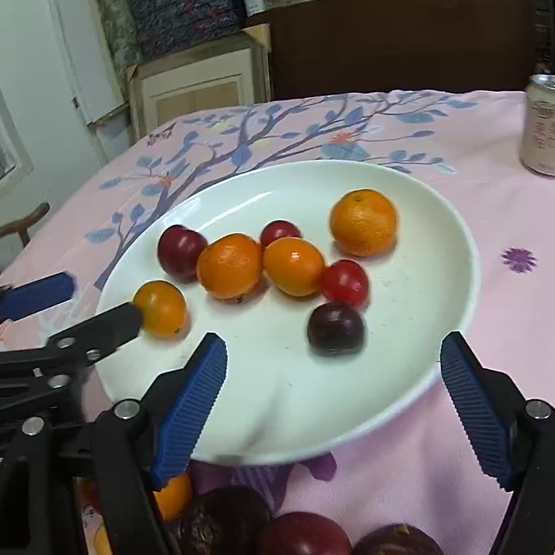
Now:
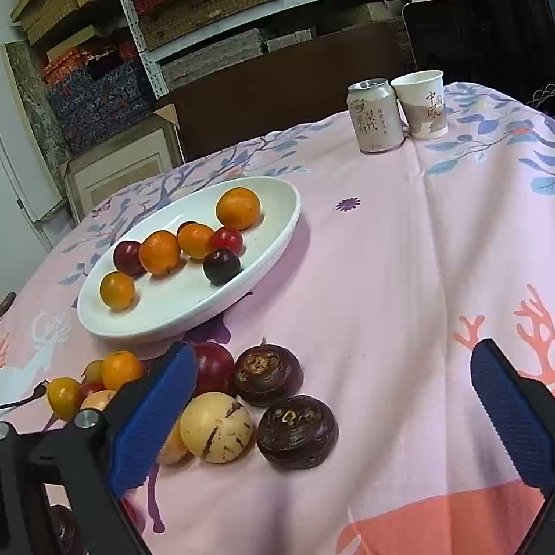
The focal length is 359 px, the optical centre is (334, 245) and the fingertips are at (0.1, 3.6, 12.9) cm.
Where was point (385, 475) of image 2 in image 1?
out of view
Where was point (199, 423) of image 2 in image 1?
out of view
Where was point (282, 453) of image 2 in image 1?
out of view
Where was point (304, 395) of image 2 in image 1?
out of view
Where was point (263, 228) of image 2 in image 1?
[399, 264]
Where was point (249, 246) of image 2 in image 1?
[377, 295]
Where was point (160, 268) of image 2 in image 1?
[228, 294]
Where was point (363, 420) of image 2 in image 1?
out of view
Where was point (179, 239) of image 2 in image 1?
[266, 257]
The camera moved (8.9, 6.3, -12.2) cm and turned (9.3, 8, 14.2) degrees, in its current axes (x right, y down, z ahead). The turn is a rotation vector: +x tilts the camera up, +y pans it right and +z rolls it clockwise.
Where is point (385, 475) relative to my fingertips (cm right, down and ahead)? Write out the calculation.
Match in image 1: out of view, so can't triangulate
Depth ≈ 13.7 cm
Right of the camera ≈ 2.3 cm
Down from the camera ≈ 10.4 cm
From the fingertips = (right, down, depth) − fingertips = (2.3, 10.4, 13.7) − (0.1, 3.6, 12.9) = (2.2, 6.8, 0.8) cm
Between the fingers? no
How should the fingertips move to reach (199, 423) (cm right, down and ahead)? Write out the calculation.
Match in image 1: out of view, so can't triangulate
Depth ≈ 16.1 cm
Right of the camera ≈ -7.0 cm
Down from the camera ≈ 9.3 cm
From the fingertips = (right, down, depth) − fingertips = (-7.0, 9.3, 16.1) − (0.1, 3.6, 12.9) = (-7.1, 5.7, 3.2) cm
Between the fingers? no
